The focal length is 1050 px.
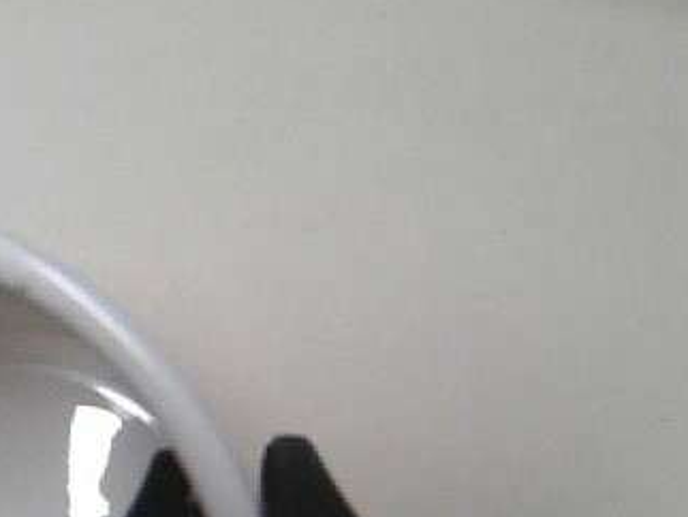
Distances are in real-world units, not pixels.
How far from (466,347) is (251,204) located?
5.2cm

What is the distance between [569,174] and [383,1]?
2.13 inches

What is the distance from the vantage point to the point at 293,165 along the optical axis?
216mm

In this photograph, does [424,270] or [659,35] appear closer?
[424,270]

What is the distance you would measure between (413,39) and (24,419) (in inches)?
4.74

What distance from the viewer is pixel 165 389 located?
0.106m

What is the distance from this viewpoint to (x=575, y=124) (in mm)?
232

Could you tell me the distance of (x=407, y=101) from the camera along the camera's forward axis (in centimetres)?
22.4

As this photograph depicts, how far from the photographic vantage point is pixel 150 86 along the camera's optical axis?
0.695 ft

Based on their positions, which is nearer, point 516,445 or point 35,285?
point 35,285

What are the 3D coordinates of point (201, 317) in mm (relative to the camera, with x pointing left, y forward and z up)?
(28, 205, -12)

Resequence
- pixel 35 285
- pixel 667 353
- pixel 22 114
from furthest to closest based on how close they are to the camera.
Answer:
pixel 667 353 > pixel 22 114 > pixel 35 285

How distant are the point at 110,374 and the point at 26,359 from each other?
13mm

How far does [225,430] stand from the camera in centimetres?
20.2

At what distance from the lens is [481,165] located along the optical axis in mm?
226

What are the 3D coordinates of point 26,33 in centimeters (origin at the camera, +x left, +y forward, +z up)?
(6.4, 20.8, 4.6)

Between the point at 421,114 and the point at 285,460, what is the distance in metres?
0.128

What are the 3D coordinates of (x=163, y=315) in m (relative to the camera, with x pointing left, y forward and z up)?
(0.035, 0.203, -0.011)

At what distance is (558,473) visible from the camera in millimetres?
216

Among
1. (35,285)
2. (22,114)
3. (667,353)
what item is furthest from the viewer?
(667,353)

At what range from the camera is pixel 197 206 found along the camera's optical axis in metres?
0.209

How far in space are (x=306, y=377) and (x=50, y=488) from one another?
6.7 cm
